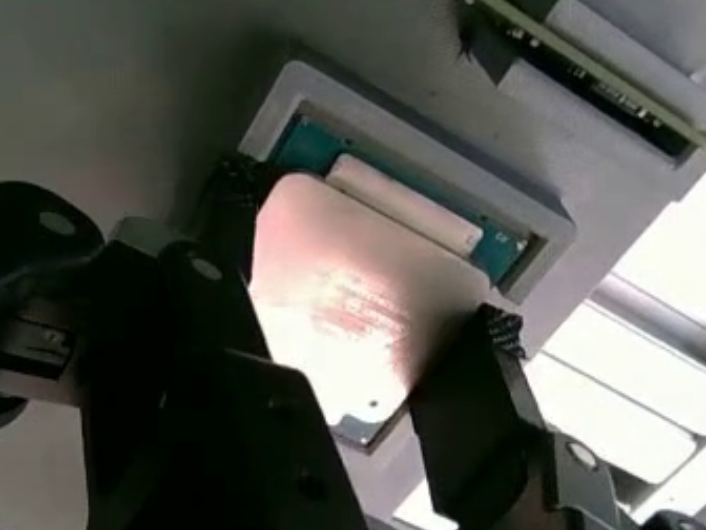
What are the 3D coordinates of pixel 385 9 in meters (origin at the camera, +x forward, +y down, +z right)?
(0.138, -0.041, 0.005)

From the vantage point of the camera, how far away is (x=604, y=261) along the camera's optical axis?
0.162m

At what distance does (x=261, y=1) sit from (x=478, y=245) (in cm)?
5.4

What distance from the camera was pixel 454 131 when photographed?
0.148 m

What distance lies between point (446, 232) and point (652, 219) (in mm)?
42

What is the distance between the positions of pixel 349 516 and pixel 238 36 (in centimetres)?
8.9

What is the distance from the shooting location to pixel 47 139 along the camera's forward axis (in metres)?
0.145

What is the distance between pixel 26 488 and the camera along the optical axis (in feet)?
0.600

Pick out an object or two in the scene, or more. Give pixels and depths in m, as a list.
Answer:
- cpu [343,310]: 0.144 m

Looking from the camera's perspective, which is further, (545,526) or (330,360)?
(330,360)

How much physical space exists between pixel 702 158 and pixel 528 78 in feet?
0.096

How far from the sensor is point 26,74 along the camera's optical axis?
140 mm

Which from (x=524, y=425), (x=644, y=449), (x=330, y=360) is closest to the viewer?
(x=524, y=425)

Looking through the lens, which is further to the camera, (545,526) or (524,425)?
(524,425)

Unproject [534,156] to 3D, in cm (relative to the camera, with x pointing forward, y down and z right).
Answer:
(15.0, -1.9, 3.1)

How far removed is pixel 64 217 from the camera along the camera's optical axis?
0.348 ft

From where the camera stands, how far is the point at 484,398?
0.449ft

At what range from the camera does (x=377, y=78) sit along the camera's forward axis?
0.143 meters
